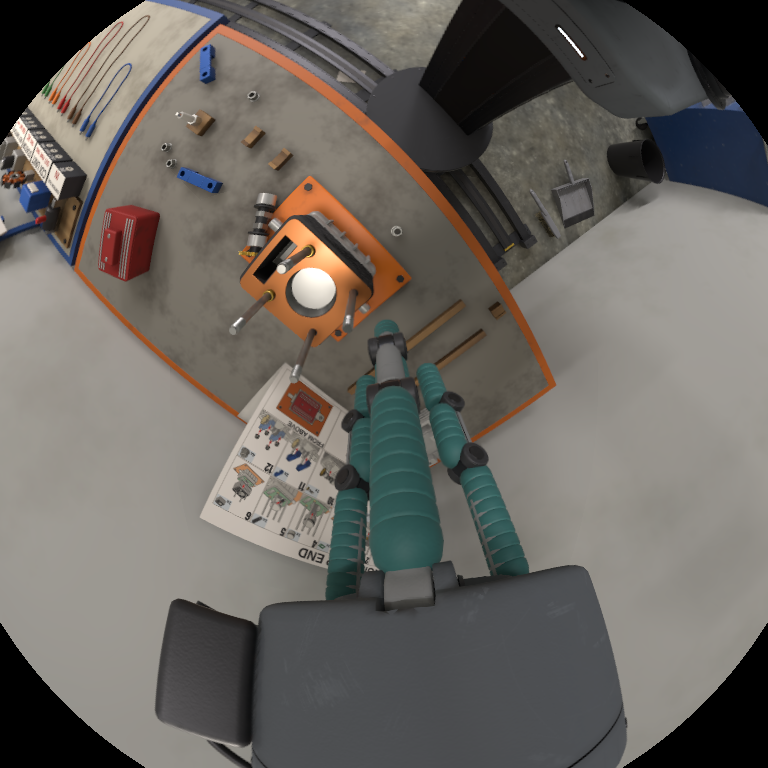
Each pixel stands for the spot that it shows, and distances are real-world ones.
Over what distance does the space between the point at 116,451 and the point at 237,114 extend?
1.807 ft

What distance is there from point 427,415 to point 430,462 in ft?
0.414

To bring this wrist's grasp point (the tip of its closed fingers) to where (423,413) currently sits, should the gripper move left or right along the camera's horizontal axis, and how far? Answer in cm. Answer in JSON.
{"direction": "right", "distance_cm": 7.2}

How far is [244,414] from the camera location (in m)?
0.531

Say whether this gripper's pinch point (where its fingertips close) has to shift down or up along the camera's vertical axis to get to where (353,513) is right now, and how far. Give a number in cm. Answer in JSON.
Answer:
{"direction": "down", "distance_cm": 6.5}

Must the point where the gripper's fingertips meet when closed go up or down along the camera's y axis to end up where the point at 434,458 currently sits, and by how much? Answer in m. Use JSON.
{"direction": "down", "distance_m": 0.169}

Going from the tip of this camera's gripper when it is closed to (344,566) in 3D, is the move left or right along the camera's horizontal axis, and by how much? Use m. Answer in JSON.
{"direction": "left", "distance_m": 0.023}

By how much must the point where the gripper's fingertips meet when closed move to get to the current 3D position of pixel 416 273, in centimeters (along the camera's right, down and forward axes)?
(4.3, -16.3, 21.7)

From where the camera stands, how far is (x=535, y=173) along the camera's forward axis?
85.3 centimetres

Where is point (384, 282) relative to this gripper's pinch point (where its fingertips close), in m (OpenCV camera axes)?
(-0.007, -0.146, 0.216)

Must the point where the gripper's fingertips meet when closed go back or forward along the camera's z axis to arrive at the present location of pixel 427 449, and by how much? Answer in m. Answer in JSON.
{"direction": "forward", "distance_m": 0.396}

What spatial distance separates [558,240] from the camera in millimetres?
1042

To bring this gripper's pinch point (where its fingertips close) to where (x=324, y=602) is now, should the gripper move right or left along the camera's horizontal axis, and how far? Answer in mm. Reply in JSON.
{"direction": "left", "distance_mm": 18}

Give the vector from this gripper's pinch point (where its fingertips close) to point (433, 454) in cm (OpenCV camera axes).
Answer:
(10.1, 16.2, 40.2)

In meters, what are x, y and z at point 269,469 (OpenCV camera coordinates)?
(-0.186, 0.139, 0.402)

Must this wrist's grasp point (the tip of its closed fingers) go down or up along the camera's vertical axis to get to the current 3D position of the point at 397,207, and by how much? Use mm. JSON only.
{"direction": "up", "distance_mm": 245}

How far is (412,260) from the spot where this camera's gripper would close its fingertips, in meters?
0.274

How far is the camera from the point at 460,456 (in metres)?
0.123

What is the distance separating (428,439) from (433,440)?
19mm

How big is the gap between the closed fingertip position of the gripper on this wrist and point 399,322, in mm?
281
